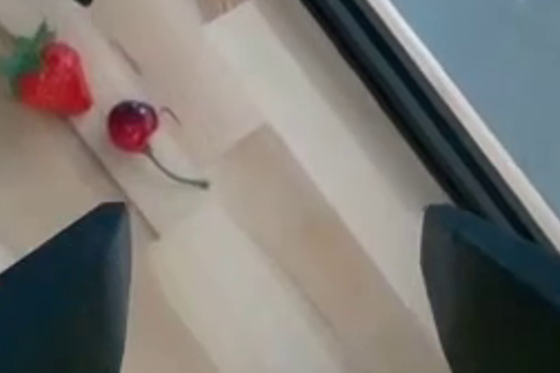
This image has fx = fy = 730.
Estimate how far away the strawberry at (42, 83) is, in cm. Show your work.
True size ≈ 3.1 cm
Endpoints: (23, 103), (75, 51)
Apparent size = √((75 − 23)² + (103 − 51)²) = 74 px
Distance from the camera = focal length × true size ÷ apparent size = 730 × 3.1 ÷ 74 = 30.6 cm
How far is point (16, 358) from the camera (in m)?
0.06
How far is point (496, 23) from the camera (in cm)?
148.7
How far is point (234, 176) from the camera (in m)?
0.34
